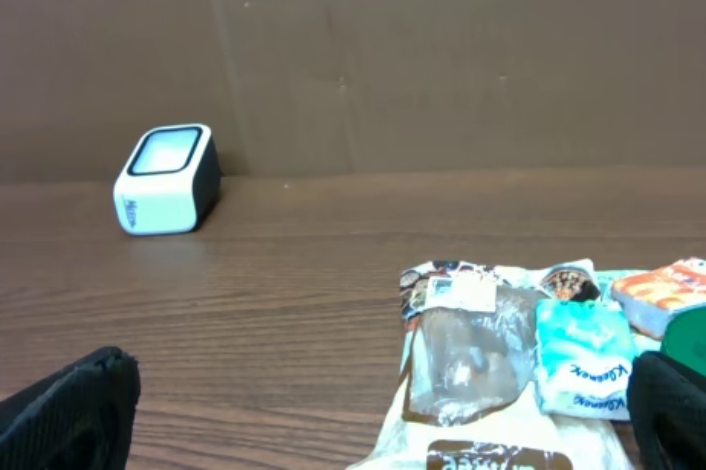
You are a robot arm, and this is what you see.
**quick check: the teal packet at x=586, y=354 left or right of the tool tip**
right

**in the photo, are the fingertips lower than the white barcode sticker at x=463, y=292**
yes

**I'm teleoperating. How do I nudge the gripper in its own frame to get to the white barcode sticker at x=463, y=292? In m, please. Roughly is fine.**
0.05 m right, 0.14 m down, 0.22 m forward

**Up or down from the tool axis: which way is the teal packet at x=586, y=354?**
down

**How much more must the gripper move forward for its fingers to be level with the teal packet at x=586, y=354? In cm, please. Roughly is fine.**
13 cm

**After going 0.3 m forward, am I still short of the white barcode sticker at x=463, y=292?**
no

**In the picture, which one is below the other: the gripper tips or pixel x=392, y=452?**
pixel x=392, y=452

